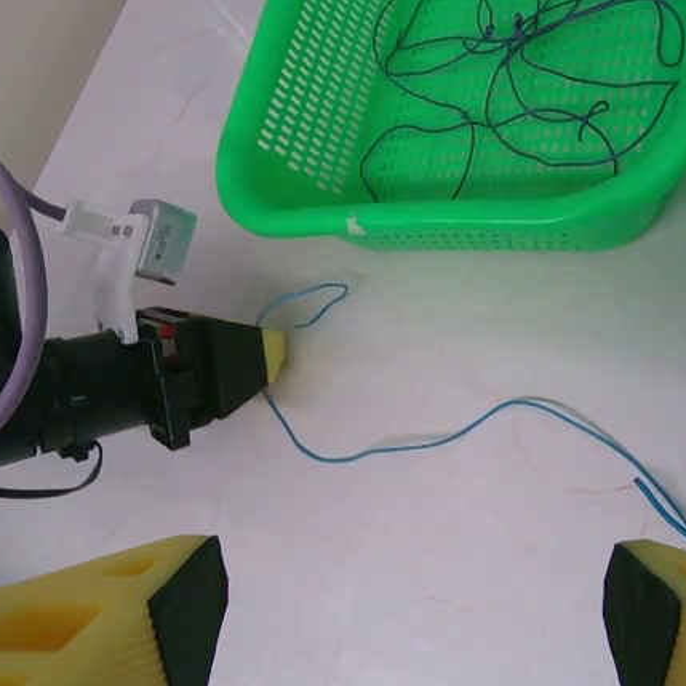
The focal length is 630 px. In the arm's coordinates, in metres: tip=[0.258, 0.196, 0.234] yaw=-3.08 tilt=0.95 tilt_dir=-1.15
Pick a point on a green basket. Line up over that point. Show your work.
Green basket: at (315, 147)
Spot straight below the gripper: (634, 595)
Offset right in the image: about -0.156 m
Offset up in the image: about 0.268 m
Image right, in the arm's axes = (cos(yaw), sin(yaw)) = (cos(-3.08), sin(-3.08)) = (-0.998, -0.062)
Image up, in the arm's axes = (-sin(yaw), cos(yaw)) = (0.062, -0.998)
Move = offset right * image right + offset up * image up = -0.156 * (-0.998, -0.062) + 0.268 * (0.062, -0.998) = (0.172, -0.258) m
New position = tip + move = (0.258, 0.196) + (0.172, -0.258) = (0.430, -0.062) m
Length of the move = sqrt(0.172^2 + (-0.258)^2) = 0.310 m
Lined up to begin with (within 0.02 m)? 0.310 >= 0.02, so no
